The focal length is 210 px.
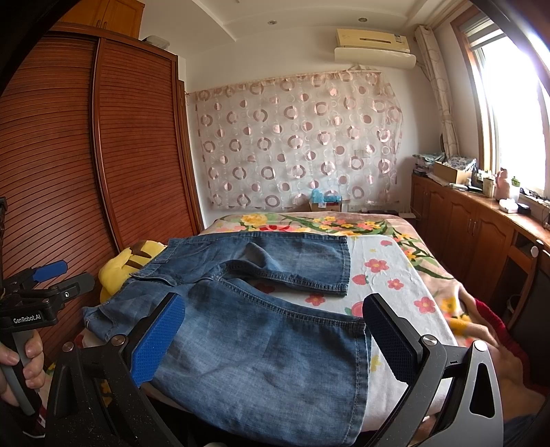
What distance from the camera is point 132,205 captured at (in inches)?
37.64

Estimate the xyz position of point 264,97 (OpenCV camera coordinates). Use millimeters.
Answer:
(-71, -1387, 1833)

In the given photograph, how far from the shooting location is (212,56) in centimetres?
171.8

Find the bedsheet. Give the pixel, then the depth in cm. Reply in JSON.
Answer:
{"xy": [388, 275], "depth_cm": 26.5}

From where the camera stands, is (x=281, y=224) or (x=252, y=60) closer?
(x=281, y=224)

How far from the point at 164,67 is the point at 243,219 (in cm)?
125.2

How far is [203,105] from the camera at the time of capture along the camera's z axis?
6.406 ft

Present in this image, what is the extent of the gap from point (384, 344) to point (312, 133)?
2.115 m

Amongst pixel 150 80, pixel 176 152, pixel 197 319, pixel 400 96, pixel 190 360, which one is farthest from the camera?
pixel 400 96

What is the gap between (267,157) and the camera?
206.6 centimetres

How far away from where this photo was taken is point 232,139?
6.760ft

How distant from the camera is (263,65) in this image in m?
1.694

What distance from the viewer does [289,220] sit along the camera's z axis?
54.35 inches

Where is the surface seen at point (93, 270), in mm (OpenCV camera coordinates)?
(-806, 146, 724)

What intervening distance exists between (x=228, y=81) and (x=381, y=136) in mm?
1647

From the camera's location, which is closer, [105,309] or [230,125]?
[105,309]

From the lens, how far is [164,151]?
1.170 m

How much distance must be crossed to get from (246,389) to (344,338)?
0.092 metres
